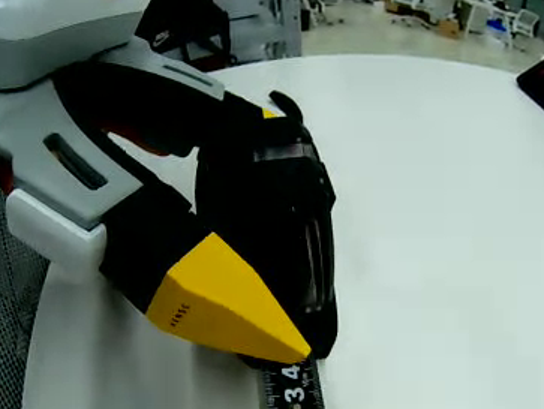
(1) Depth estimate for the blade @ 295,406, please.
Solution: approximately 3.9 in
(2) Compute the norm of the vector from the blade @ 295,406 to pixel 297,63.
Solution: approximately 17.8 in
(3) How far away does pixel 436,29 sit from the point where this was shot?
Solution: approximately 124.7 in
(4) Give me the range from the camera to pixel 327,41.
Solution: approximately 109.0 in
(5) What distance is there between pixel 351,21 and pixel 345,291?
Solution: approximately 159.9 in
